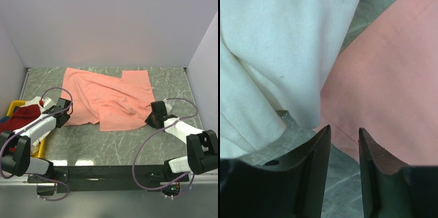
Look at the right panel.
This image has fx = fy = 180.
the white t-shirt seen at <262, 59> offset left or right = left by 0.04 m
